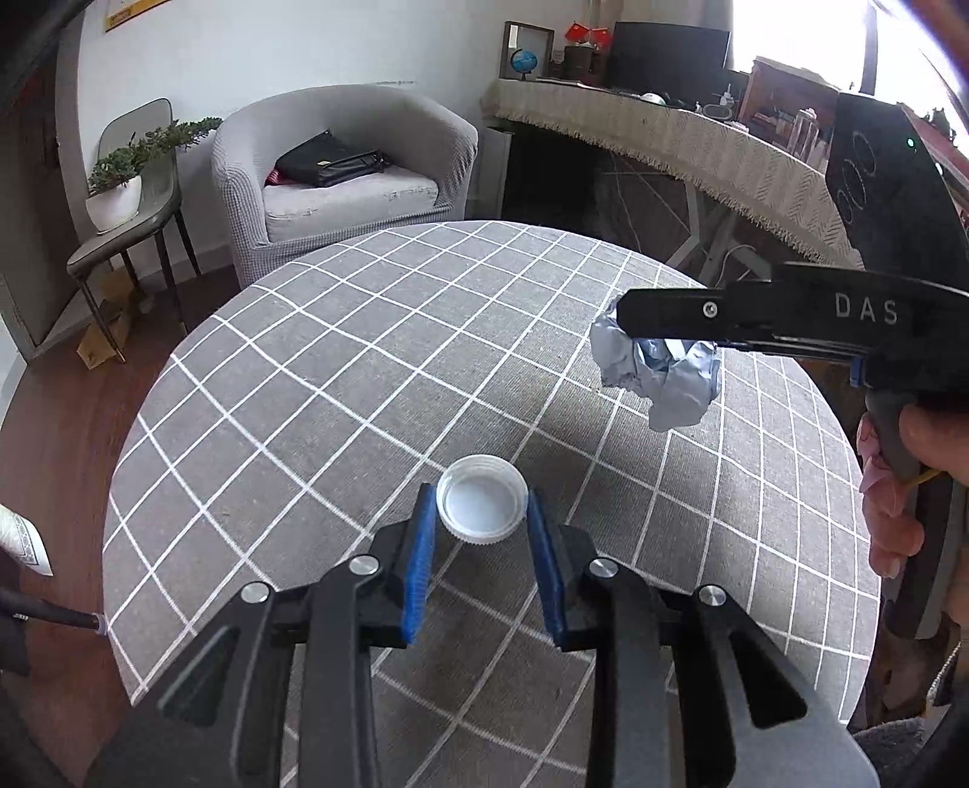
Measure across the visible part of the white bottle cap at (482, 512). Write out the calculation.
Actual span: about 3.1 cm
Edge pixels: (482, 454), (482, 545)
Apparent span = 545 - 454 = 91 px
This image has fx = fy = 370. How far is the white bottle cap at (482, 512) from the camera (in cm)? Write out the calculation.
Distance = focal length * actual span / apparent span = 370 * 3.1 / 91 = 12.6 cm
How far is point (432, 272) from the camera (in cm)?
25.4
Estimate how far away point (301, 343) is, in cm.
19.2
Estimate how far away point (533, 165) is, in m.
1.26
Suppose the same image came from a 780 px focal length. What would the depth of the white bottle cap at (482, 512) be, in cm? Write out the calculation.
Distance = focal length * actual span / apparent span = 780 * 3.1 / 91 = 26.6 cm
